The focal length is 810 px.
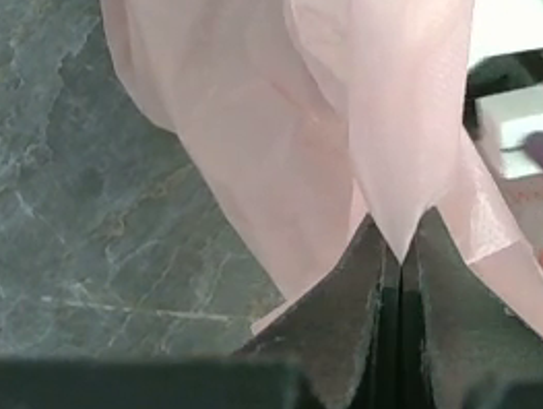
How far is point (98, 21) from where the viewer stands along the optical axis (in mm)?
366

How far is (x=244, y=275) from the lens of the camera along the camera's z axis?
1.224ft

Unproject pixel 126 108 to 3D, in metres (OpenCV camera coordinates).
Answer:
(-0.062, -0.043, 0.367)

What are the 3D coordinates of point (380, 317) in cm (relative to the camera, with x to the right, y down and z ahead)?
(1.3, 1.3, 9.3)

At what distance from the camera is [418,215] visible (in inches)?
5.26

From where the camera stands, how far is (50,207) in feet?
1.182

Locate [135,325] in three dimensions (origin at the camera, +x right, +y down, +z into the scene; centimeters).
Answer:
(-5.6, 5.0, 36.5)

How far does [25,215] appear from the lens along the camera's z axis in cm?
35.9

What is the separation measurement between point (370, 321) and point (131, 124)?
288mm

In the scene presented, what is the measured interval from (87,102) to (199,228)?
7.2cm

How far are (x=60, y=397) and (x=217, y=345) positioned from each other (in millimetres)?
339

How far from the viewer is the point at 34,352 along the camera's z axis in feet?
1.175

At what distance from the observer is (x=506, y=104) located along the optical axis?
0.202 m

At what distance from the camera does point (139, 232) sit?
1.202ft

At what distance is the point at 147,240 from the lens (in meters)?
0.367
